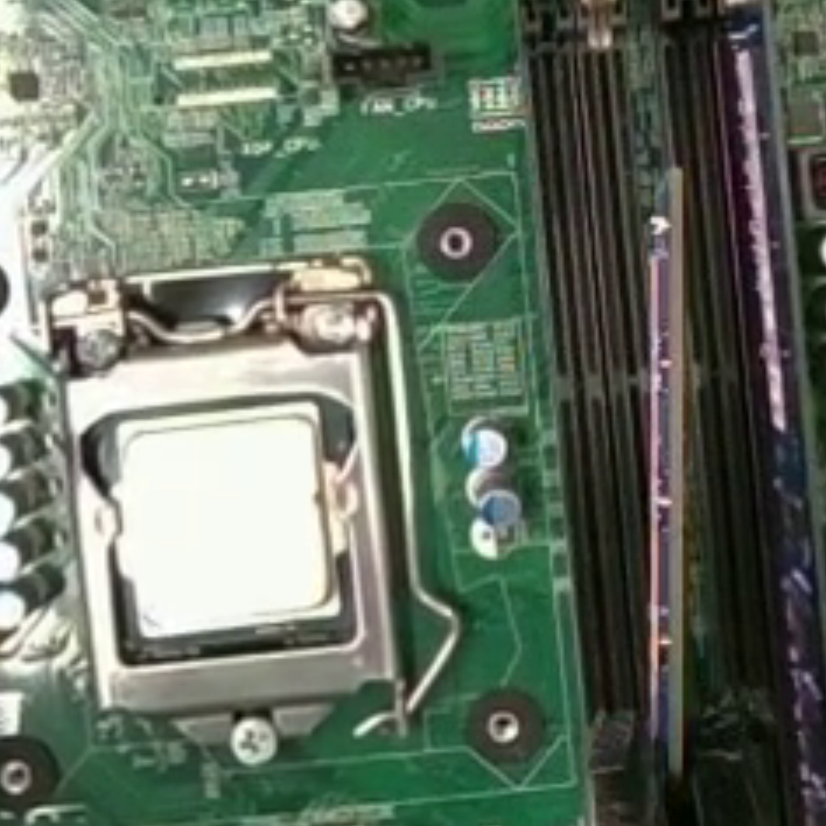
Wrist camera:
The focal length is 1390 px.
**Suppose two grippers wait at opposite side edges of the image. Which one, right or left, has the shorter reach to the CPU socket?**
Left.

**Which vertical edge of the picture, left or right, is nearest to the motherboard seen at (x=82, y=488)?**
Left.

